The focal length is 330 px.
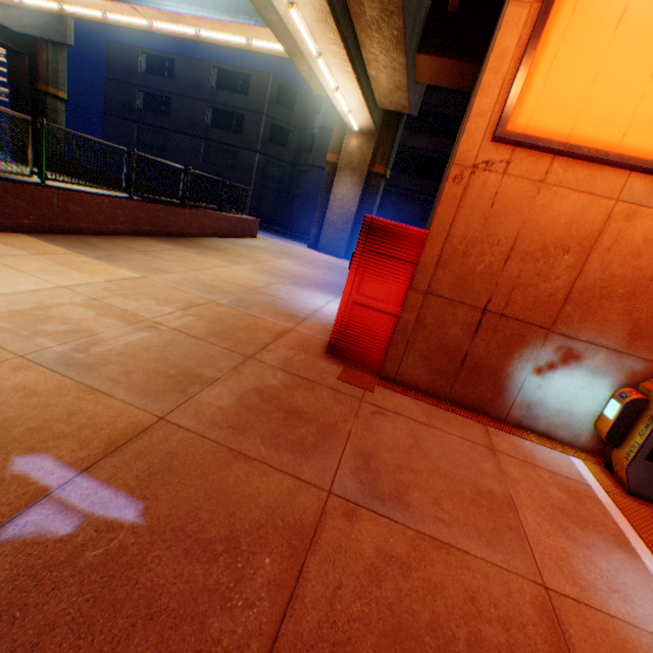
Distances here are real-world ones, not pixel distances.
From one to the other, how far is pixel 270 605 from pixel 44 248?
7229mm

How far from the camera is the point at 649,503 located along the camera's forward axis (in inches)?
133

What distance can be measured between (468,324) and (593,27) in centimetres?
301

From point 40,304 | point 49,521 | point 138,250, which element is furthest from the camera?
point 138,250

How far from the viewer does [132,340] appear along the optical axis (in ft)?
12.3

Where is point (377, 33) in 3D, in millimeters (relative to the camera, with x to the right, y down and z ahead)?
(1373, -7974, 8875)

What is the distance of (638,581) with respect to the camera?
7.87 feet

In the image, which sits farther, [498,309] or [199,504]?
[498,309]

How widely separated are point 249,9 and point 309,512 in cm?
1639

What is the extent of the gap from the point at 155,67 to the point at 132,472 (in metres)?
40.1

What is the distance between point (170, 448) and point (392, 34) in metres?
11.2

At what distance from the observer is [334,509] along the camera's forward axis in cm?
229

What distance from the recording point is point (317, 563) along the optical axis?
1903mm

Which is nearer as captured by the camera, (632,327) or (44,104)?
(632,327)

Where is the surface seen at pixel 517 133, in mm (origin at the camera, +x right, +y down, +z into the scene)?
(1952, -1973, 3332)

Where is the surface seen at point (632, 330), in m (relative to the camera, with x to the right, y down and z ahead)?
(3.41, 0.04, 3.64)

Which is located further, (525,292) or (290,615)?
(525,292)

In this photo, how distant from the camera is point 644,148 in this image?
3.10 metres

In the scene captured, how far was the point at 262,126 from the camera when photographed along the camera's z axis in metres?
28.1

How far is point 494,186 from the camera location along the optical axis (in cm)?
366

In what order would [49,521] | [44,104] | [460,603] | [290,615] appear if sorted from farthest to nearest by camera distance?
1. [44,104]
2. [460,603]
3. [49,521]
4. [290,615]

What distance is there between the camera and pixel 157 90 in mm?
29734

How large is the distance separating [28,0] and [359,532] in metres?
25.6
